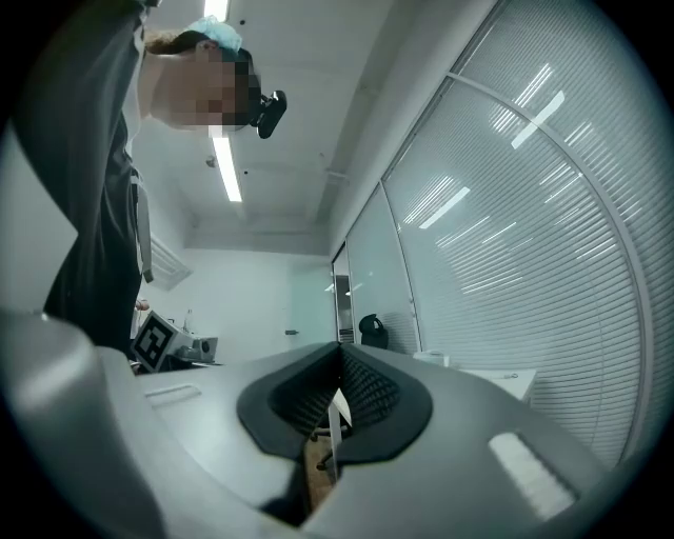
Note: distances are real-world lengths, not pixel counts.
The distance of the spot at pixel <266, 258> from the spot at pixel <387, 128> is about 2.80 meters.
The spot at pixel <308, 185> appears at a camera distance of 2.72 meters.
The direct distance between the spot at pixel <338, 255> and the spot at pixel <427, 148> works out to 2.24 meters.
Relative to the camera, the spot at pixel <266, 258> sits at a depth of 2.92 meters.
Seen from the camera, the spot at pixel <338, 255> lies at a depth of 2.95 meters.
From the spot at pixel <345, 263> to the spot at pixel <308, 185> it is 1.62 meters.
